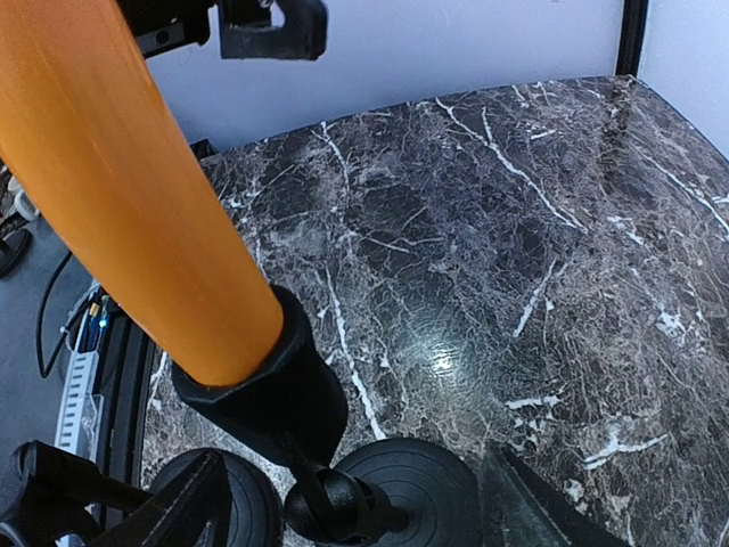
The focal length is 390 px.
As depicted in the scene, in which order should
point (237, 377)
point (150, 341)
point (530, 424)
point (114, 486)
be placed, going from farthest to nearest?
1. point (150, 341)
2. point (530, 424)
3. point (114, 486)
4. point (237, 377)

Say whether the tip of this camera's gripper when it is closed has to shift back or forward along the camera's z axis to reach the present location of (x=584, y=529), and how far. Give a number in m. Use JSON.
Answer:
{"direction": "back", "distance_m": 0.041}

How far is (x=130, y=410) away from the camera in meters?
0.305

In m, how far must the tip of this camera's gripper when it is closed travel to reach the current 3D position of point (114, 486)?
0.152

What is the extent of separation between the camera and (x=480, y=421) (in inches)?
9.75

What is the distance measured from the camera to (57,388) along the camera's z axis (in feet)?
1.104

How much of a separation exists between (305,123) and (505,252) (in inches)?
14.85

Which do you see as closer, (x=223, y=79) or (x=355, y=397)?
(x=355, y=397)

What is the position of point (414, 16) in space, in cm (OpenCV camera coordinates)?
(8.1, -35.0, 44.7)

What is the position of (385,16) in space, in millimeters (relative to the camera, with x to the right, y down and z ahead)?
(42, -345, 444)

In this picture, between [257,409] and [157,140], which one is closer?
[157,140]

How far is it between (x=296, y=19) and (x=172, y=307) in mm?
76

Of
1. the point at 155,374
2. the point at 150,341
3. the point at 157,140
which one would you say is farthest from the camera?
the point at 150,341

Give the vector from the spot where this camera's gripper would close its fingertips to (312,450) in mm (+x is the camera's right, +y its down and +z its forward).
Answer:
(-13, 2, 19)

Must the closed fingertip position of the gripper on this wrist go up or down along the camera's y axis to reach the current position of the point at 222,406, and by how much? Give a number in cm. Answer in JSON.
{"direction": "up", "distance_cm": 1.9}

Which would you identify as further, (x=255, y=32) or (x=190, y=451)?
(x=190, y=451)

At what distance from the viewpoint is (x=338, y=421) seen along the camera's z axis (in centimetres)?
11.9

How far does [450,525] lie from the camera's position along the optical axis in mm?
197

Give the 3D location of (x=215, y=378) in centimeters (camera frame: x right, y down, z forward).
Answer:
(-3.4, 2.5, 8.9)

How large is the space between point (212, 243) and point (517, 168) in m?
0.383

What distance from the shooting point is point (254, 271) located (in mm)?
90

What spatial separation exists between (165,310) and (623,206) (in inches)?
15.90

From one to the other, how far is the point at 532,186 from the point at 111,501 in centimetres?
42.7

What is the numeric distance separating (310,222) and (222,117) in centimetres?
27.8

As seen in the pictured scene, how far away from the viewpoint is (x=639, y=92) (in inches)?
16.93

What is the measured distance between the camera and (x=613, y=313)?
0.873 ft

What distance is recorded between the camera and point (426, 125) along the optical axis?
46.0 cm
